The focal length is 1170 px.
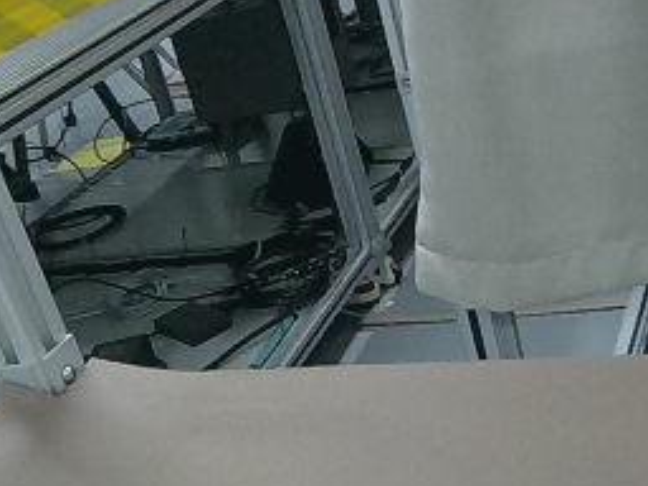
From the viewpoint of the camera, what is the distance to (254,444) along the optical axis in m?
0.509

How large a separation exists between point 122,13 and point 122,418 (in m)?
1.385

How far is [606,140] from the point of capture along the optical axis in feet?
3.546

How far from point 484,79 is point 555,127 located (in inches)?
3.18

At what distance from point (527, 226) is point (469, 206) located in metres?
0.060

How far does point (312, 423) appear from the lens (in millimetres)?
512

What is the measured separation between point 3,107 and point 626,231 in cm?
84.6

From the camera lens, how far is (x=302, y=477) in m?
0.476

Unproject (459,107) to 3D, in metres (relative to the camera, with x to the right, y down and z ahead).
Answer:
(0.123, -0.122, 1.076)

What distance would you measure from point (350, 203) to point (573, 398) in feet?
6.979

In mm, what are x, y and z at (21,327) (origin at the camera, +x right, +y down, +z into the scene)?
(-147, 42, 574)

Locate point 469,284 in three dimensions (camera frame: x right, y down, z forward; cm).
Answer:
(14.2, 4.1, 114.0)

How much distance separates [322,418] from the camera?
20.27 inches

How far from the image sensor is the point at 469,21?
1052 mm

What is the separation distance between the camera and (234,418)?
53.4 centimetres

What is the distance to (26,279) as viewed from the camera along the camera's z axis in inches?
22.59

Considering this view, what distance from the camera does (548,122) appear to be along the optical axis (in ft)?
3.557

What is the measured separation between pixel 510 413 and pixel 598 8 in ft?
2.128
